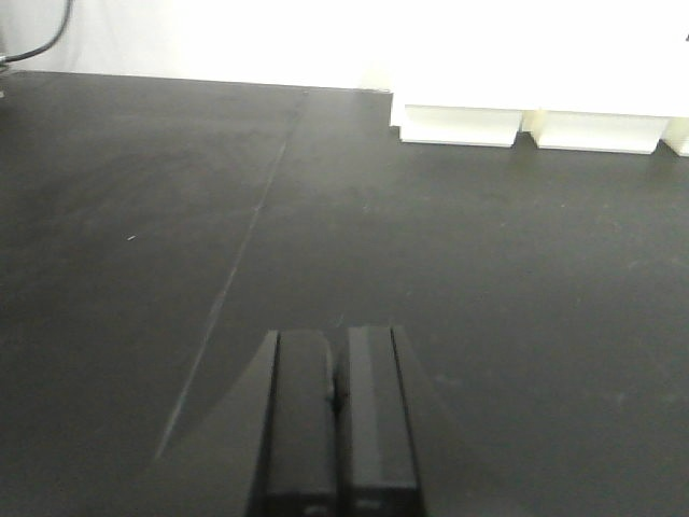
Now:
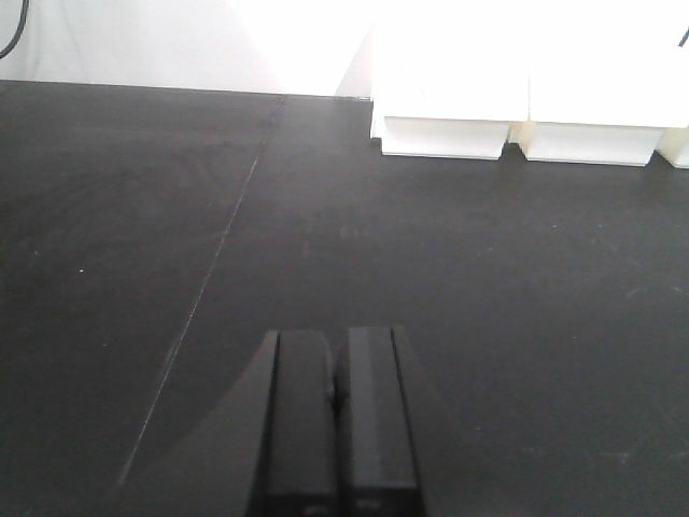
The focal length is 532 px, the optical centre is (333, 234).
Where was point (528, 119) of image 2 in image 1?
[539, 108]
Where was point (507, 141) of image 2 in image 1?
[520, 130]
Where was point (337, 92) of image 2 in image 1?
[358, 84]
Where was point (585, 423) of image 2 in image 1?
[582, 370]
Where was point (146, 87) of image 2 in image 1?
[179, 79]
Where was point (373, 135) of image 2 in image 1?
[392, 123]
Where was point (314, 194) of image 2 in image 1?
[338, 176]
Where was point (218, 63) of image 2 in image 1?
[246, 56]
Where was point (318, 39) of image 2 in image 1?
[341, 34]
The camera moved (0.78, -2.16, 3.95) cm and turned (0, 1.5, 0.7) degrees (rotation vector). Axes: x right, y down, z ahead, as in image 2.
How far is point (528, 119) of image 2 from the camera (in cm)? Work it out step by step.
Match in image 1: (539, 108)
Lens distortion: small
Corrected for the turn = (539, 108) rotated by (0, -1.5, -0.7) degrees = (522, 107)
Shift in y = 107 - 119 = -12 px
Pixels from centre = 107 - 234 = -127 px
Depth = (focal length × move down - pixels from centre × move ahead) / shift = (532 × (-2.16) - (-127) × 3.95) / (-12) = (-1149.12 - (-501.65)) / (-12) = -647.47 / (-12) = 54.0 cm
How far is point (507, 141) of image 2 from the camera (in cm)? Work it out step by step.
Match in image 1: (520, 130)
Lens distortion: small
Corrected for the turn = (520, 130) rotated by (0, -1.5, -0.7) degrees = (503, 129)
Shift in y = 129 - 141 = -12 px
Pixels from centre = 129 - 234 = -105 px
Depth = (focal length × move down - pixels from centre × move ahead) / shift = (532 × (-2.16) - (-105) × 3.95) / (-12) = (-1149.12 - (-414.75)) / (-12) = -734.37 / (-12) = 61.2 cm
